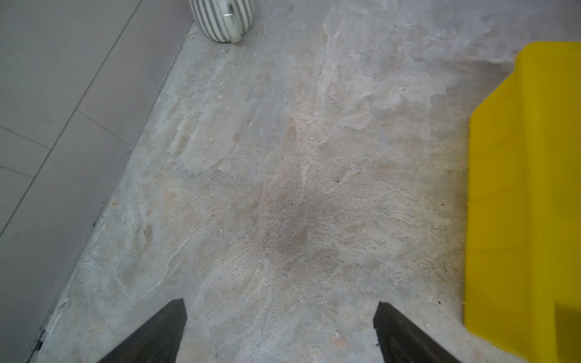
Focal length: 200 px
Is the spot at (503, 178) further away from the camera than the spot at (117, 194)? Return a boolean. False
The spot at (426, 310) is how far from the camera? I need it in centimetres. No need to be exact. 18
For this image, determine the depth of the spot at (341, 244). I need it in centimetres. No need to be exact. 21
